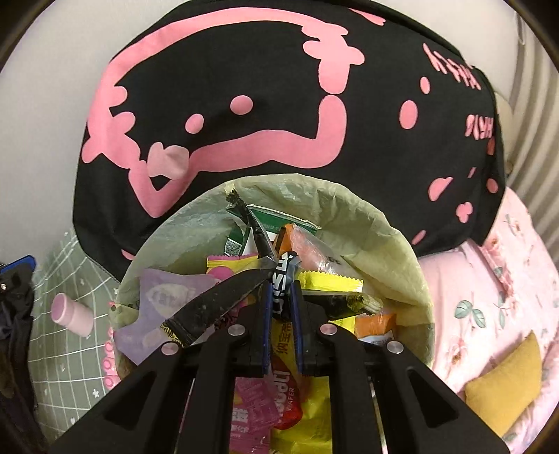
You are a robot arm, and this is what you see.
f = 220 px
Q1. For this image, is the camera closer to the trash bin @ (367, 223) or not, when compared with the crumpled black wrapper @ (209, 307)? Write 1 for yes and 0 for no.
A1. 0

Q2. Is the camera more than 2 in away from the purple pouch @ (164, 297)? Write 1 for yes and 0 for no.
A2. 1

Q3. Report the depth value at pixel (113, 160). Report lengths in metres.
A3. 0.166 m

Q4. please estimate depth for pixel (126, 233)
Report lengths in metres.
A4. 0.198 m

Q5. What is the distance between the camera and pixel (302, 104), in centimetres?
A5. 17.3 cm

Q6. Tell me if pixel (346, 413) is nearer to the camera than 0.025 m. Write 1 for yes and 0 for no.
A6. 0

